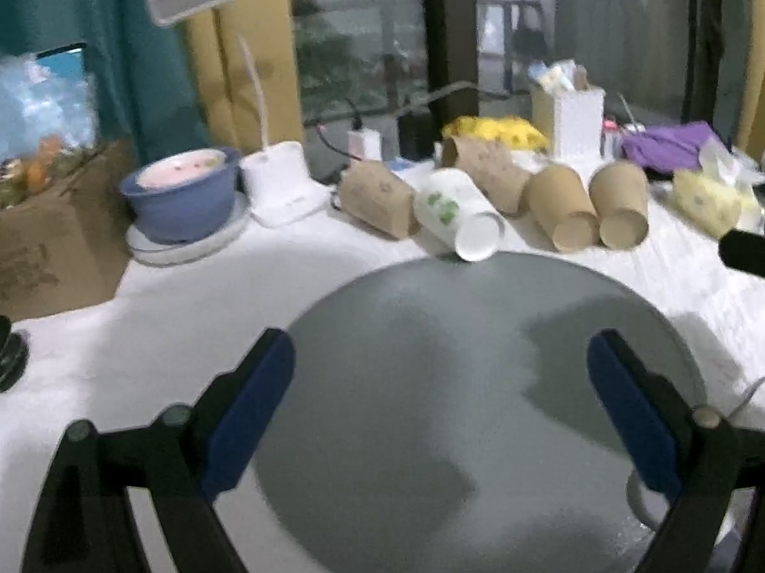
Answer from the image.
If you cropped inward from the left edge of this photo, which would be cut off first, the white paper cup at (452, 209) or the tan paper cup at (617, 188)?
The white paper cup
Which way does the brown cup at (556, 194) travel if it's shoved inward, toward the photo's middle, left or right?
Left
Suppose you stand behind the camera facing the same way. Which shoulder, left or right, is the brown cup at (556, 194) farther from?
Left
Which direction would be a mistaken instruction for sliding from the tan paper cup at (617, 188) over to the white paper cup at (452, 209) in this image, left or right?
Right
